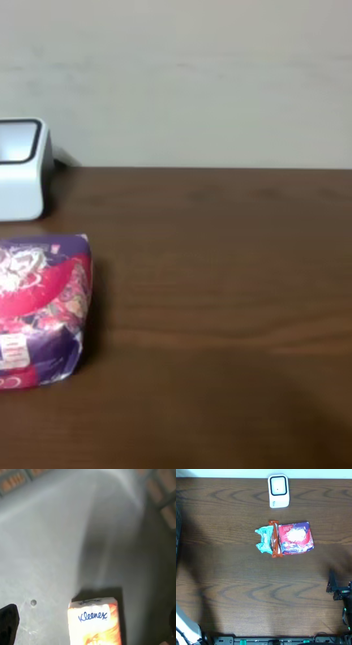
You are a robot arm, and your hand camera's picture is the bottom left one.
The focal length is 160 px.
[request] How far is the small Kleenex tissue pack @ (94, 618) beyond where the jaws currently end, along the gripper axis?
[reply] About 4.3 centimeters along the axis.
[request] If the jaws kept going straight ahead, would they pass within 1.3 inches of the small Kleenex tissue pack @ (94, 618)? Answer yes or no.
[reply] no
